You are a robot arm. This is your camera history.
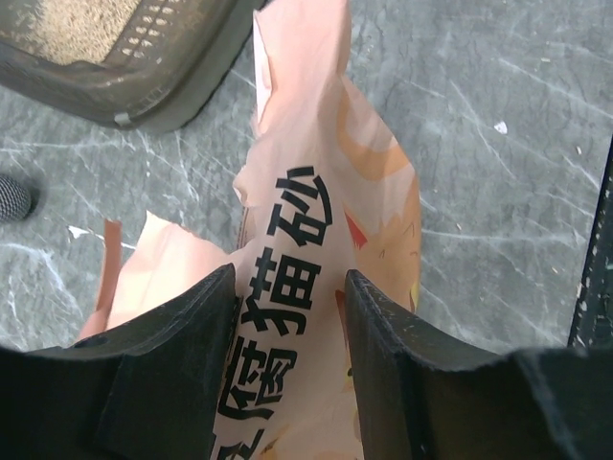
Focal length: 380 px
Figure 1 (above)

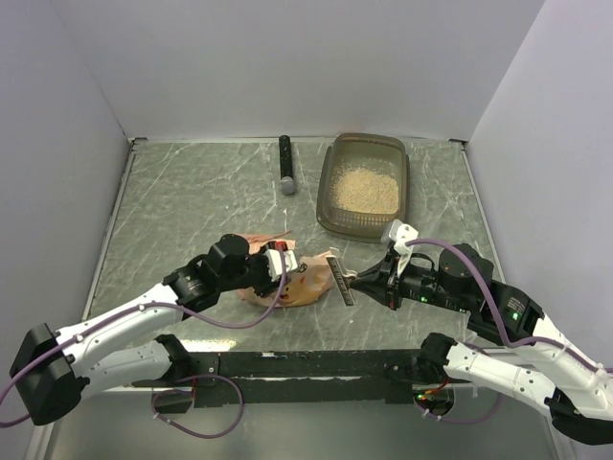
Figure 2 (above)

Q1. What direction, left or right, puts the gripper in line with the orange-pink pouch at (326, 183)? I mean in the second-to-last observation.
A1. right

